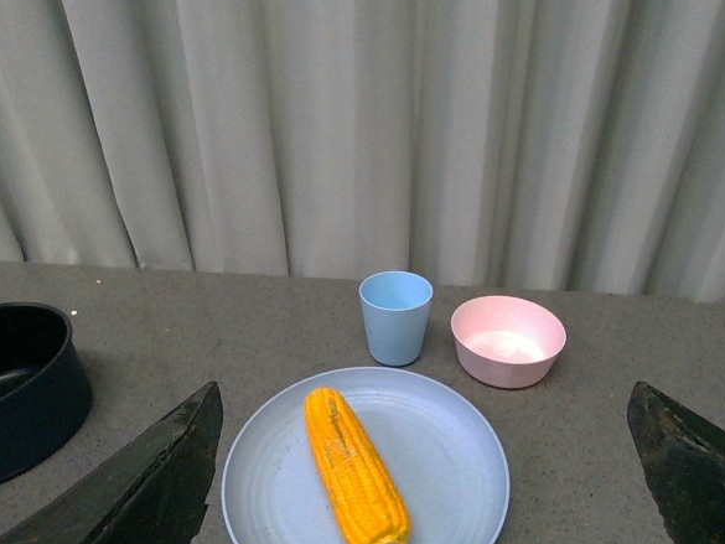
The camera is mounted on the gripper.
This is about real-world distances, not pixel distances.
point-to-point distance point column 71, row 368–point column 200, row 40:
366 mm
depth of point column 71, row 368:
457 mm
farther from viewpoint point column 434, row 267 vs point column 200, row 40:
point column 434, row 267
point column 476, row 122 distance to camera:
578 mm
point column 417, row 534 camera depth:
360 mm
